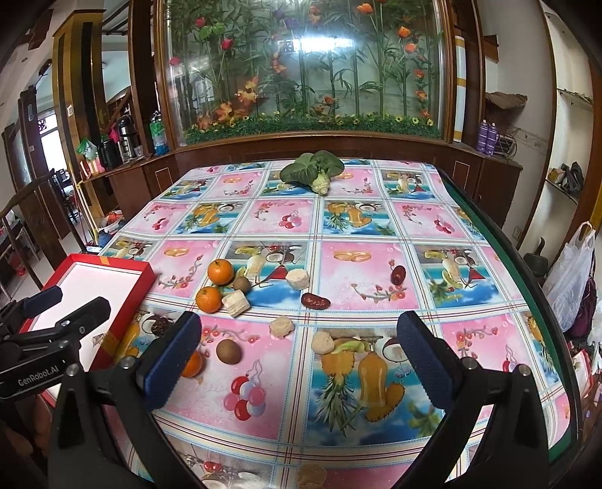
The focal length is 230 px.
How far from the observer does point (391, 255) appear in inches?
12.50

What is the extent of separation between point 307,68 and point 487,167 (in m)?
1.219

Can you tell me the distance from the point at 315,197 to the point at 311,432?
0.427m

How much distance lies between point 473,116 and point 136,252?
182.0 centimetres

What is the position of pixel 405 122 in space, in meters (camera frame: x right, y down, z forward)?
(0.648, -0.760, 1.140)

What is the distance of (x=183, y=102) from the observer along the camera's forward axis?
1166 millimetres

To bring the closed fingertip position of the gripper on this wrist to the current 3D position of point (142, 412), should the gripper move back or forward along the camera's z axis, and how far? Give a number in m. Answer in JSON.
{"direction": "back", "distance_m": 0.090}

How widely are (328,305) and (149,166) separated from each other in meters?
1.548

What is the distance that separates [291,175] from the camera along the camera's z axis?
50.6 centimetres

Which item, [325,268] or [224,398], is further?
[325,268]

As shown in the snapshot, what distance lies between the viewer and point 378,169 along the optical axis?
1.815ft

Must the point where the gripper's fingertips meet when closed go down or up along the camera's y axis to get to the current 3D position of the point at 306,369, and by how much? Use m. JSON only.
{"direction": "down", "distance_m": 0.078}

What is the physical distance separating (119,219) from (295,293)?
1848 mm

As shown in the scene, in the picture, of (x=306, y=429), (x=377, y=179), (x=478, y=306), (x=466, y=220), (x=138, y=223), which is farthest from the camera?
(x=377, y=179)

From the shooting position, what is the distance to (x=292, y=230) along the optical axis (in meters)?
0.383

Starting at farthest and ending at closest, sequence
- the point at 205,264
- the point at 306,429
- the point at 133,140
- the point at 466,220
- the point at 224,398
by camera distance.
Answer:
the point at 133,140
the point at 466,220
the point at 205,264
the point at 224,398
the point at 306,429

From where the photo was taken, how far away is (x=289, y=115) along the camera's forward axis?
1.225 meters

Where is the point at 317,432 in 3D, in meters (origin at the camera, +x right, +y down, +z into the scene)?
(0.016, 0.152, 0.146)

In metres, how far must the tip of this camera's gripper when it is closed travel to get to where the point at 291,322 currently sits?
0.105

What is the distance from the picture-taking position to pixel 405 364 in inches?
7.44

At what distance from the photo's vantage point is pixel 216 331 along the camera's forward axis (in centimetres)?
23.6

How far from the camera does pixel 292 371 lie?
0.644ft

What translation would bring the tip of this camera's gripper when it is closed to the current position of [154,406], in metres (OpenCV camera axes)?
(-0.050, 0.017, -0.076)

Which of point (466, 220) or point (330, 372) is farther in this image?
point (466, 220)

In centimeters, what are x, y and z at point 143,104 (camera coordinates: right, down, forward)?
(-107.9, -99.5, 110.4)

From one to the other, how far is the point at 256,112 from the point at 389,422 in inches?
58.53

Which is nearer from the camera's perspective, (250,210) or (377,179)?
(250,210)
